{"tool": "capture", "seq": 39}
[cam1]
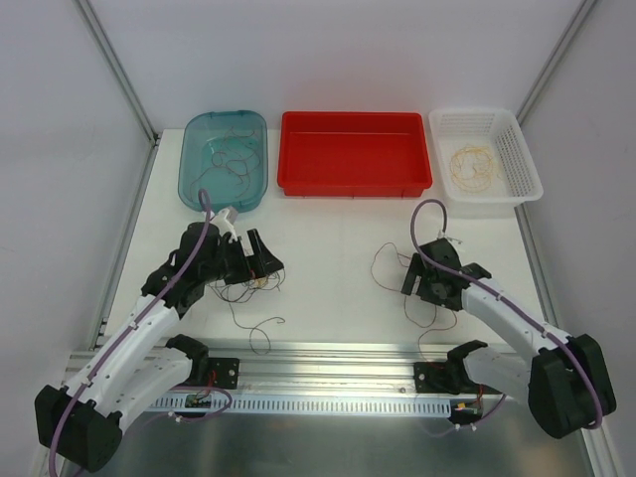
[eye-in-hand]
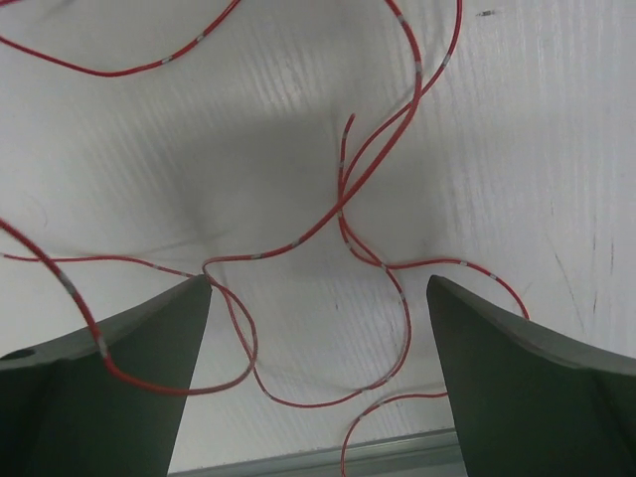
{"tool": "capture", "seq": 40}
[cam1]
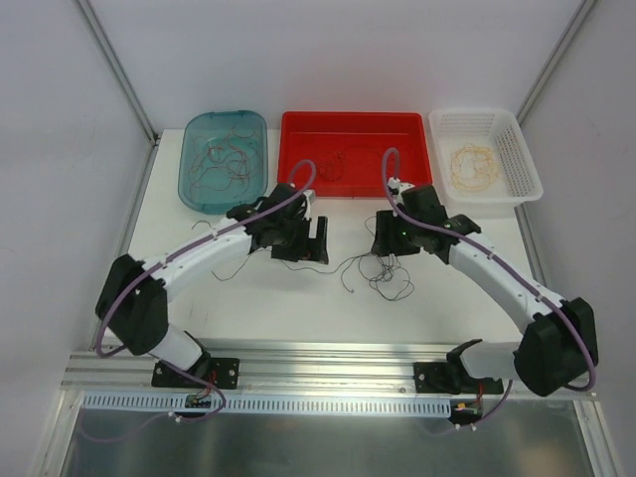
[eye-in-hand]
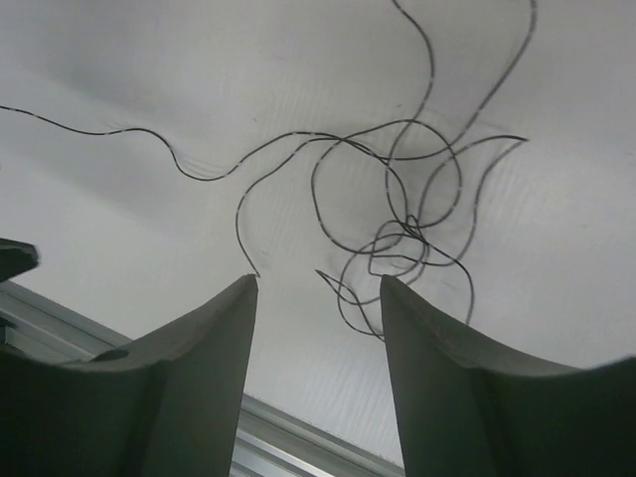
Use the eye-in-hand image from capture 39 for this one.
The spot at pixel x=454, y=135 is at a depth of 0.15 meters.
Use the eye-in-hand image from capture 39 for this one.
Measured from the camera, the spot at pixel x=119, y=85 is 0.15 meters away.
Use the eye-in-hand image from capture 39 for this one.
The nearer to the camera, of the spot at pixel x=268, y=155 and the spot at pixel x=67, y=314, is the spot at pixel x=268, y=155.
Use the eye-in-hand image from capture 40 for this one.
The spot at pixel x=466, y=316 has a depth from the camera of 0.27 meters.
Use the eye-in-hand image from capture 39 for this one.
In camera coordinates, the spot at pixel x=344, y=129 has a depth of 0.15 meters.
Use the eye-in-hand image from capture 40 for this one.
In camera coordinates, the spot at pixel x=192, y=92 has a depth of 0.28 meters.
